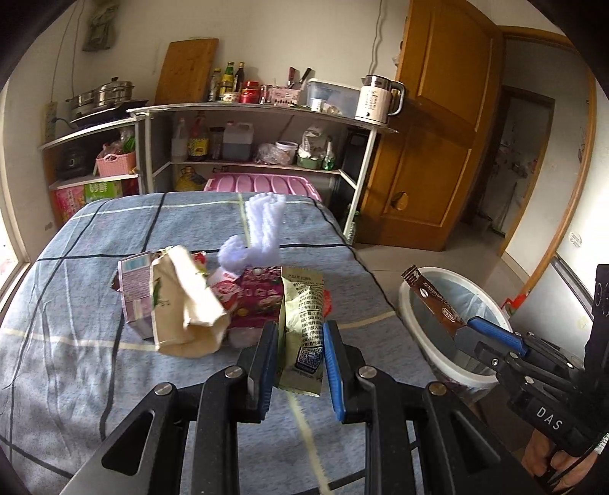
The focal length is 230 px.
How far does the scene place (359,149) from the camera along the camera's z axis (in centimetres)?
117.1

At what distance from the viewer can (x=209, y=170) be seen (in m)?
1.182

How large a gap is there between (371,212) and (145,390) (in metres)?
1.346

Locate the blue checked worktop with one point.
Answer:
(76, 381)

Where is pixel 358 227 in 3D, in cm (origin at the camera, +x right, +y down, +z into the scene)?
(32.0, -22.0, 128.1)

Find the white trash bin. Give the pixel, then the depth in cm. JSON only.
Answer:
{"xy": [415, 324], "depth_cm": 26.9}

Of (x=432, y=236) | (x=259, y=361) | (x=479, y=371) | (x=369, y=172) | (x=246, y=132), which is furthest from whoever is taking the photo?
(x=432, y=236)

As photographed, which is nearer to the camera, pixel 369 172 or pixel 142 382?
pixel 142 382

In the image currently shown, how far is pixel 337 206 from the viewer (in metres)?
1.400

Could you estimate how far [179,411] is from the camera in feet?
0.203

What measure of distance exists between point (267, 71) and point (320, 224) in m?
1.171

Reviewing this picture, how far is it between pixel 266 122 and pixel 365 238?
0.924 m

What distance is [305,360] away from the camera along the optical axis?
11.4 cm

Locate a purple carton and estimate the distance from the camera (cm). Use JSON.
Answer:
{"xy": [131, 289], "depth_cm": 17.0}

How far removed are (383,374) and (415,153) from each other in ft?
4.454

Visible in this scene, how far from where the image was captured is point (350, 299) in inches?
11.32

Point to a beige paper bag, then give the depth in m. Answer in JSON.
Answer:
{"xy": [187, 305], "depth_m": 0.169}

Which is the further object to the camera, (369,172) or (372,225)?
(372,225)

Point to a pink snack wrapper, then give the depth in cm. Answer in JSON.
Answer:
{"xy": [255, 301], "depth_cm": 18.8}

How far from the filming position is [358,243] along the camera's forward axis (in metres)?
1.415

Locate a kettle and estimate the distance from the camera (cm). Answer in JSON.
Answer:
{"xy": [377, 97], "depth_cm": 75.9}

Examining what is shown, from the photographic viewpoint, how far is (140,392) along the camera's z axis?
0.484 ft

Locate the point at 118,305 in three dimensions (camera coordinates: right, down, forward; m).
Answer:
(-0.213, 0.046, 0.208)
